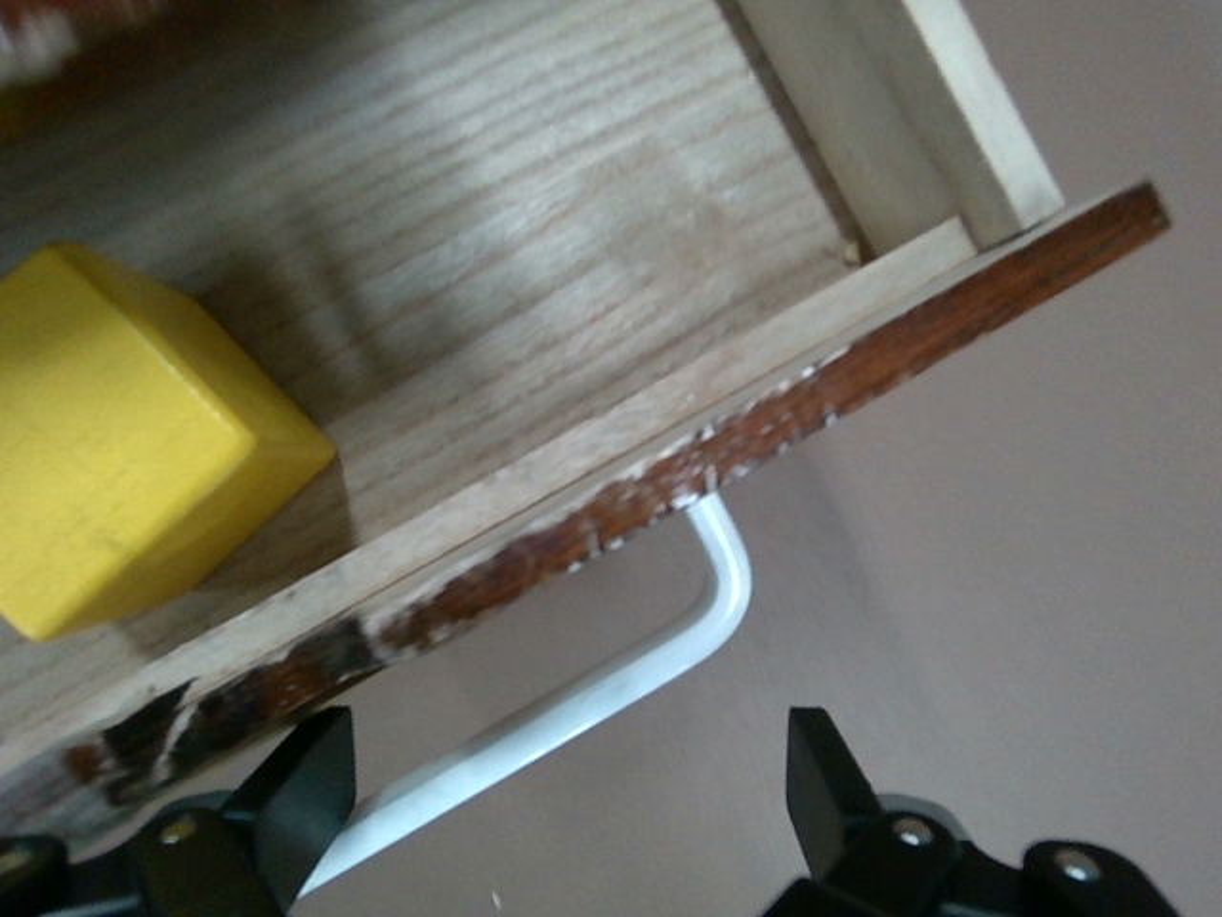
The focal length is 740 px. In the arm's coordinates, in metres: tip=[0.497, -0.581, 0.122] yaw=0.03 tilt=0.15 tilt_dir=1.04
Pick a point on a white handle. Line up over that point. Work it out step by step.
White handle: at (573, 711)
Going straight down, the gripper lands at: (565, 637)
Offset right in the image ≈ 0.000 m
Offset up in the image ≈ 0.012 m (as if seen from straight overhead; perspective puts the point's pixel below the landing spot)
Image right, in the arm's axes = (cos(yaw), sin(yaw)) = (cos(0.03), sin(0.03)) = (1.000, 0.030)
Image up, in the arm's axes = (-sin(yaw), cos(yaw)) = (-0.030, 1.000)
Move = offset right * image right + offset up * image up = 0.000 * (1.000, 0.030) + 0.012 * (-0.030, 1.000) = (0.000, 0.012) m
Target = tip + move = (0.497, -0.581) + (0.000, 0.012) = (0.497, -0.569) m
Distance to move = sqrt(0.000^2 + 0.012^2) = 0.012 m
Lined up already (within 0.02 m)? 0.012 < 0.02, so yes
